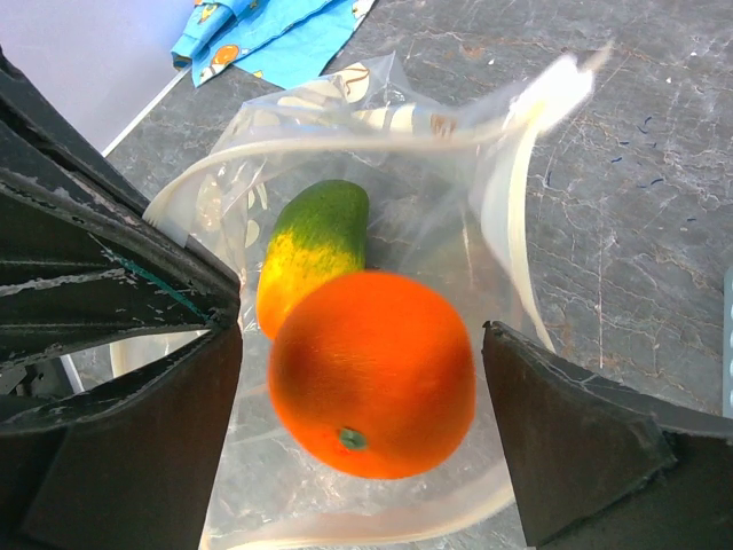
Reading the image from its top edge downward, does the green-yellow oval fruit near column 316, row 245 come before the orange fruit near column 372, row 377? yes
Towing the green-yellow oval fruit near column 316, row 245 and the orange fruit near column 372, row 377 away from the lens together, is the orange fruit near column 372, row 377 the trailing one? yes
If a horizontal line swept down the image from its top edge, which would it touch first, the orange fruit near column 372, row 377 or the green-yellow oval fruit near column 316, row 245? the green-yellow oval fruit
